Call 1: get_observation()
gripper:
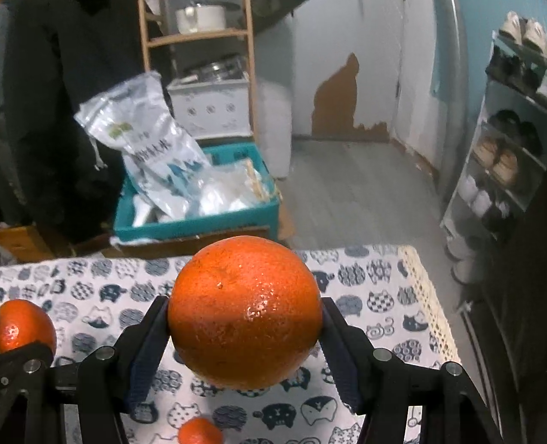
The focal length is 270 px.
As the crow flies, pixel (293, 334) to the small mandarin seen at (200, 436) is 214 mm.
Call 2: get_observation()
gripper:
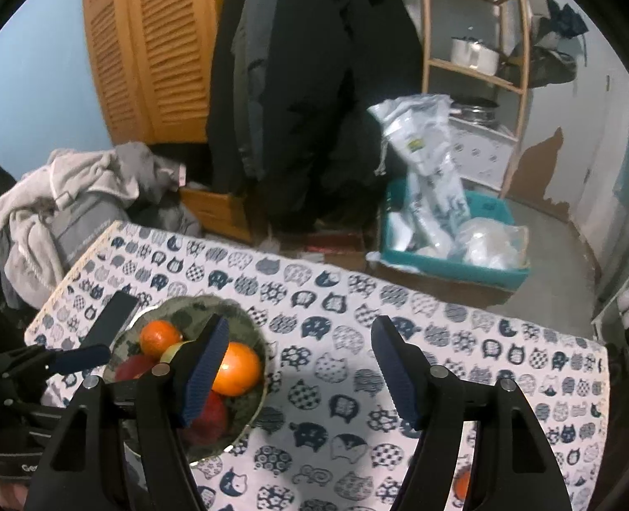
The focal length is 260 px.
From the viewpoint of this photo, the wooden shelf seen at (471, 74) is 449 mm away.
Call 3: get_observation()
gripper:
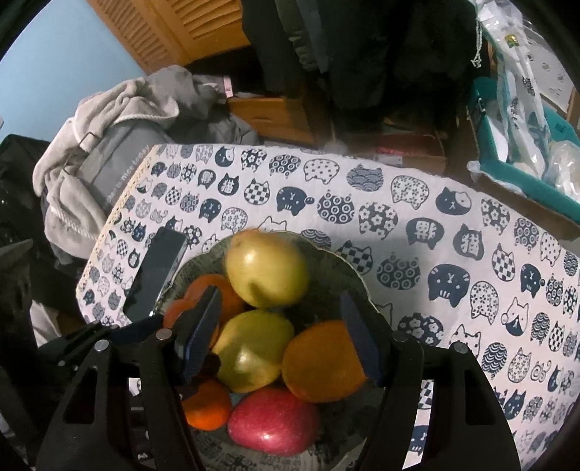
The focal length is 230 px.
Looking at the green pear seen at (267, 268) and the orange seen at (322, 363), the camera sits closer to the orange.
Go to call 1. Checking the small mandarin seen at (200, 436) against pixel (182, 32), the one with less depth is the small mandarin seen at (200, 436).
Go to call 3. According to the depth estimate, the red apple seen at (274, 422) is 117 mm from the camera.
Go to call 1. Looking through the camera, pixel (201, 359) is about 82 mm away.
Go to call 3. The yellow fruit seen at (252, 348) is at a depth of 151 mm.
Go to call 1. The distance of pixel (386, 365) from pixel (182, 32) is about 840 mm.
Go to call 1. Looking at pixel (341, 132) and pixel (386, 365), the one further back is pixel (341, 132).
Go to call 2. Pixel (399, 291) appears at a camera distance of 363 mm.
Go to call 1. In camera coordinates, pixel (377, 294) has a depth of 355 mm.
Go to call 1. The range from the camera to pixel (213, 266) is 96 mm.
